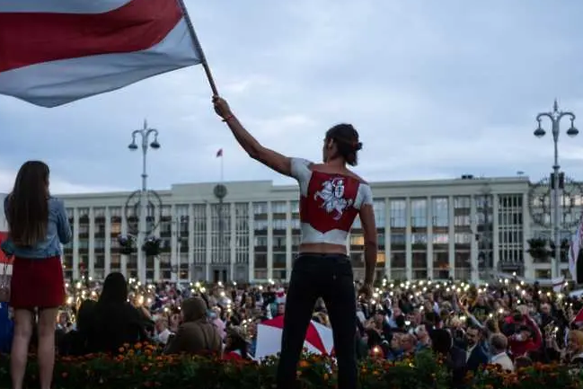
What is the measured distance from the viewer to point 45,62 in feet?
18.0

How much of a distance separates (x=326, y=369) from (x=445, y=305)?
18.0 m

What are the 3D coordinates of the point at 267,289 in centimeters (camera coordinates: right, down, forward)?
(-135, 531, 4226)

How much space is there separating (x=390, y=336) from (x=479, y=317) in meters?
5.87

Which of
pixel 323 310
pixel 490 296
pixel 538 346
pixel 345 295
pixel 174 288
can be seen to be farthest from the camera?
pixel 174 288

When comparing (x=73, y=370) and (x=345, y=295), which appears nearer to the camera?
(x=345, y=295)

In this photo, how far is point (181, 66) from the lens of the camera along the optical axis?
554 centimetres

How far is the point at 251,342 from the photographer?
13.8 metres

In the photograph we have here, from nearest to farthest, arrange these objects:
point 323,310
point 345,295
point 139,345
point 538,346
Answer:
point 345,295 < point 139,345 < point 538,346 < point 323,310

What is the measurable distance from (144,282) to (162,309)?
3597 cm

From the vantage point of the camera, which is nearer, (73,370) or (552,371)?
(552,371)

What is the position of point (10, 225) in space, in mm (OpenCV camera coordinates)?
(-2030, 221, 5515)

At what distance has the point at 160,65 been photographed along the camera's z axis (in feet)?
18.4

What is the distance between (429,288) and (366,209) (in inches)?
1599

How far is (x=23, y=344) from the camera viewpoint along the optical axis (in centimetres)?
564

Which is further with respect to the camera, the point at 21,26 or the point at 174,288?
the point at 174,288

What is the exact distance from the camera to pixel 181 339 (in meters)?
7.81

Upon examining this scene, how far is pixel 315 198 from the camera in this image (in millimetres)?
4847

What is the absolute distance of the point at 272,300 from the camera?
3292 centimetres

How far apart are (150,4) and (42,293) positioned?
7.36 ft

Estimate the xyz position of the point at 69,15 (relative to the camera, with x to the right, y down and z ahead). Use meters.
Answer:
(-1.58, -1.27, 5.47)

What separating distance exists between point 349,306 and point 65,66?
2.67m

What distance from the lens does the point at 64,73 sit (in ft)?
18.1
